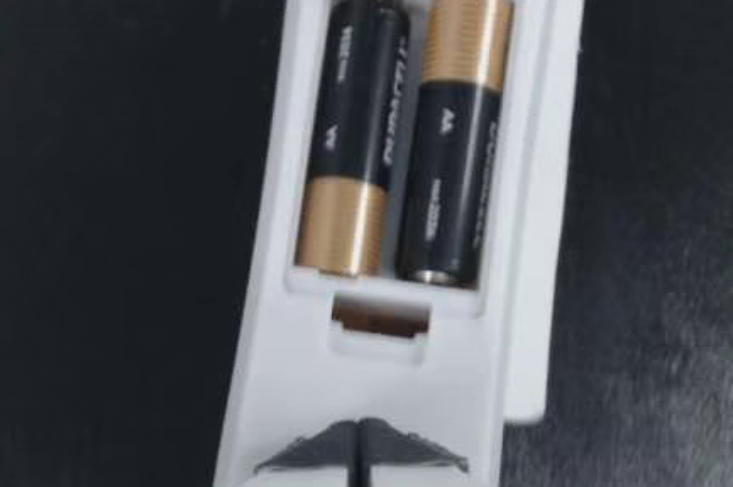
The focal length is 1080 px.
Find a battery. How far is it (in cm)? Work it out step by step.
Pixel: (352, 147)
Endpoints: (314, 128), (394, 139)
Size in pixels = sqrt((394 - 314)**2 + (139 - 128)**2) = 81 px
Actual size ~ 1.3 cm
Distance = focal length * actual size / size in pixels = 1080 * 1.3 / 81 = 17.3 cm
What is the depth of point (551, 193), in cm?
19.8
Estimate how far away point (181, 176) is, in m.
0.197
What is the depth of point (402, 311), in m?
0.170
